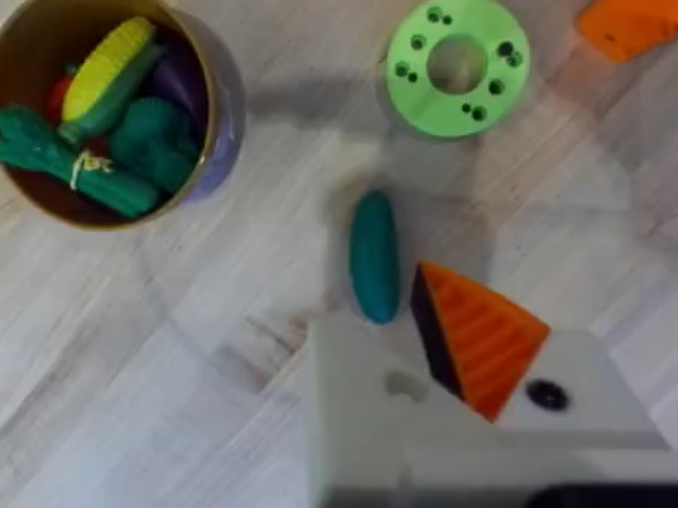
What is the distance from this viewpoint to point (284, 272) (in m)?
0.40

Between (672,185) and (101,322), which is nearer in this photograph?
(672,185)

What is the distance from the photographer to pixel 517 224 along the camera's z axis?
0.39 meters

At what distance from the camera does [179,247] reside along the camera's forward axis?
0.40 m

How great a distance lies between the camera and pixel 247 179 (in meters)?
0.39

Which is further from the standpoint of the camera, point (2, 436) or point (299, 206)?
point (2, 436)

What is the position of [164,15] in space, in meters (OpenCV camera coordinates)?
(-0.103, -0.141, 0.315)

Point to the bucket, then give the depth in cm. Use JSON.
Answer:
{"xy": [101, 114], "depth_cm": 29.9}

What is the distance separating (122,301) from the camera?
410 mm

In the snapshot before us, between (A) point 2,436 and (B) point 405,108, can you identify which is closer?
(B) point 405,108

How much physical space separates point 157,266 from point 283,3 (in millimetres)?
210

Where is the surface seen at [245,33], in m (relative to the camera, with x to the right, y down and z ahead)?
(-0.066, -0.155, 0.381)

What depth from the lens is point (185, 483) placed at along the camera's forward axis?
16.80 inches

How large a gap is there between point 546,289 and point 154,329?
0.29 meters

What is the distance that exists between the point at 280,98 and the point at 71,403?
0.29 m

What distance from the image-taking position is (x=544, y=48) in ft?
1.23

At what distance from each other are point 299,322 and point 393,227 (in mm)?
101

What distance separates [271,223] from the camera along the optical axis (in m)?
0.40
